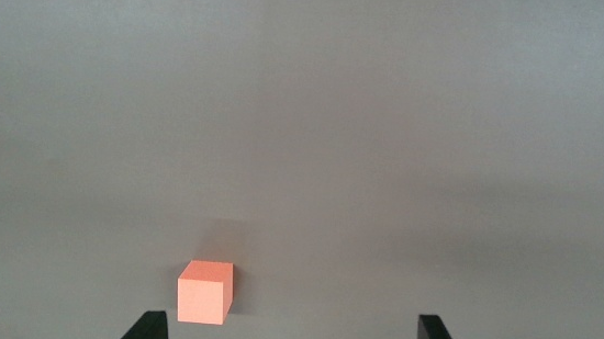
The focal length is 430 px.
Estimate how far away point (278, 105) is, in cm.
56.1
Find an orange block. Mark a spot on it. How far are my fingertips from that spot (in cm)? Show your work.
Where the fingertips would meet: pixel (296, 321), depth ~ 16.4 cm
Orange block: pixel (205, 283), depth ~ 55.7 cm
Ahead = object depth - fingertip depth = 55.7 - 16.4 = 39.3 cm
Right of the fingertips ~ -14.5 cm
Down from the fingertips ~ 9.3 cm
Distance = sqrt(ahead**2 + right**2 + down**2) = sqrt(39.3**2 + (-14.5)**2 + 9.3**2) = 42.9 cm
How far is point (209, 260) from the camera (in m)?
0.612
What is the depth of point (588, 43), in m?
0.542
